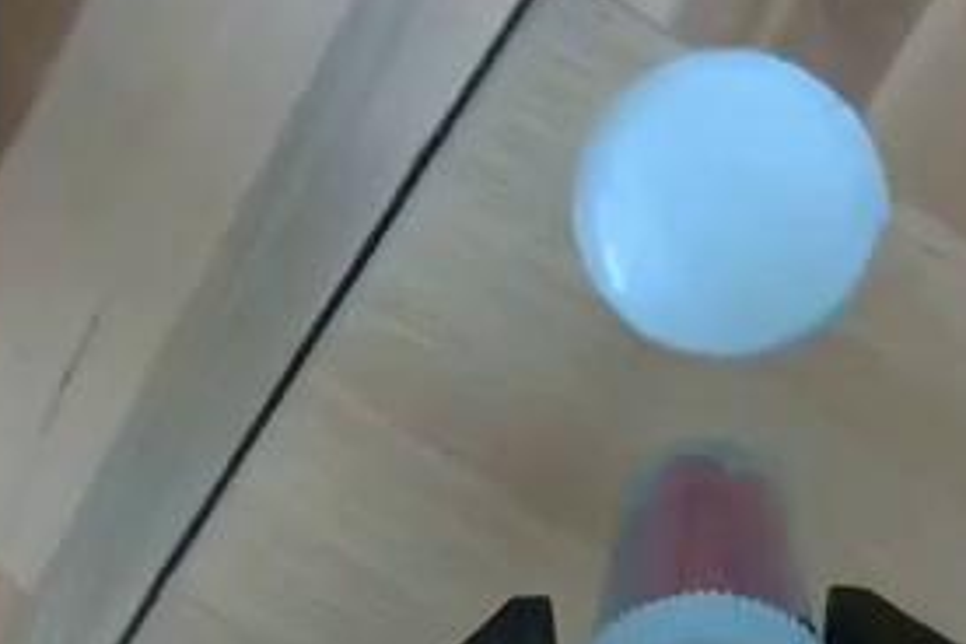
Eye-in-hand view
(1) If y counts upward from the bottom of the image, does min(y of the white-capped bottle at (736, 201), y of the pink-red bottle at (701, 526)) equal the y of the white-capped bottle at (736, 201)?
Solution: no
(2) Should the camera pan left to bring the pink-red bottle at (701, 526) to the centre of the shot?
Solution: no
